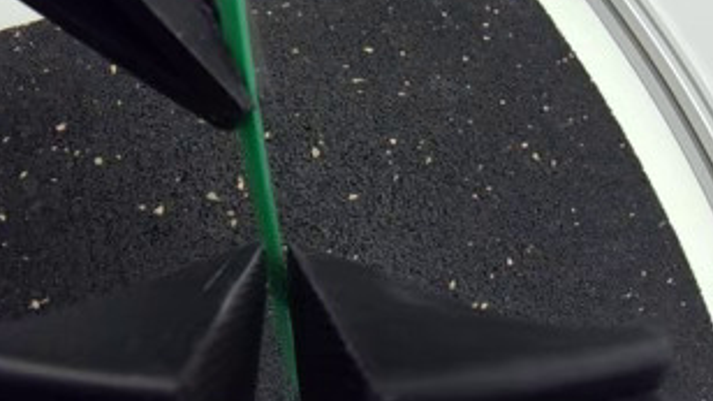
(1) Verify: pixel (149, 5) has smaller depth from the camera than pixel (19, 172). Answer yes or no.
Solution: Yes.
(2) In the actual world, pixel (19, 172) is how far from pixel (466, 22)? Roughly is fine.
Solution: 13 inches.
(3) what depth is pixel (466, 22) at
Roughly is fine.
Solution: 16 inches.
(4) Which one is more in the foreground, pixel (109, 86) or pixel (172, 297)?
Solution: Pixel (172, 297).
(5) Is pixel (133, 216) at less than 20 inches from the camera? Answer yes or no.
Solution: Yes.
